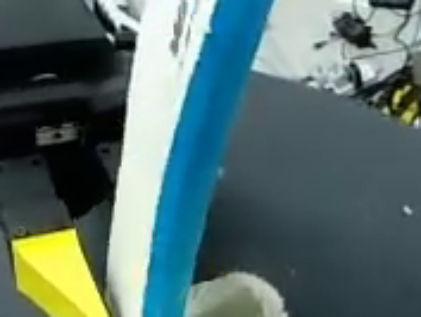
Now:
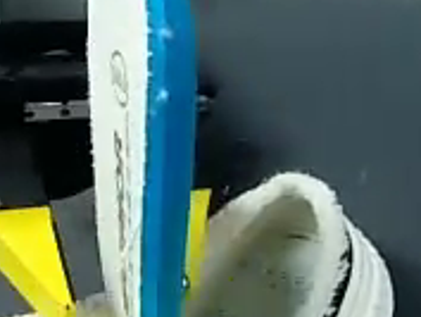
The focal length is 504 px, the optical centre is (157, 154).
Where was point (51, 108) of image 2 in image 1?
moved
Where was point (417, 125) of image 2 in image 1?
[350, 236]
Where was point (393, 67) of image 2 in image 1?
[337, 179]
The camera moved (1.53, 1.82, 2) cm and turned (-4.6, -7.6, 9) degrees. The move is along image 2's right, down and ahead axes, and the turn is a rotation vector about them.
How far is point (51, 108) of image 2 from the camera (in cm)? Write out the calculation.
Same point in image 1: it moved, so can't triangulate
Estimated depth ~ 19.8 cm
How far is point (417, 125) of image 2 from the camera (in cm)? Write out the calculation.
Same point in image 1: (350, 236)
Lens distortion: too large to triangulate
Estimated depth ~ 20.8 cm
